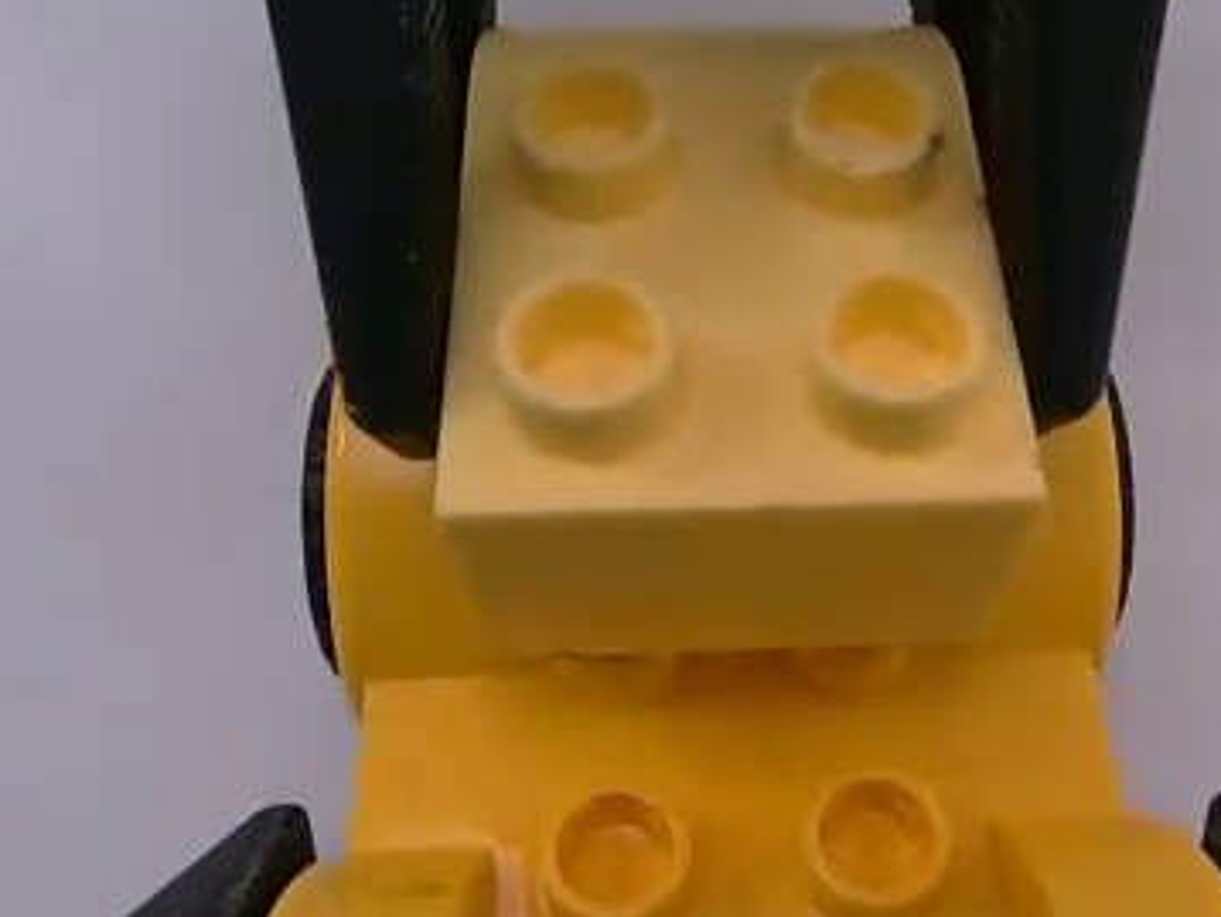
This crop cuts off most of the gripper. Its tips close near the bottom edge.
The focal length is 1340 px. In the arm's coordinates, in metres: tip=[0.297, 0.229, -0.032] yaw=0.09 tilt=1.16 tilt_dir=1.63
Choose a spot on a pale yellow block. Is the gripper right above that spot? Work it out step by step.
Pale yellow block: at (738, 553)
Where the gripper would land: (767, 880)
Gap right in the image ≈ -0.003 m
Gap up in the image ≈ 0.006 m
Image right, in the arm's axes = (cos(yaw), sin(yaw)) = (cos(0.09), sin(0.09)) = (0.996, 0.090)
Image up, in the arm's axes = (-sin(yaw), cos(yaw)) = (-0.090, 0.996)
Move = gap right × image right + gap up × image up = -0.003 × (0.996, 0.090) + 0.006 × (-0.090, 0.996) = (-0.004, 0.006) m
Target = tip + move = (0.297, 0.229) + (-0.004, 0.006) = (0.293, 0.235) m
Distance to move = √((-0.004)² + 0.006²) = 0.007 m
Lined up (within 0.02 m)? 0.007 < 0.02, so yes
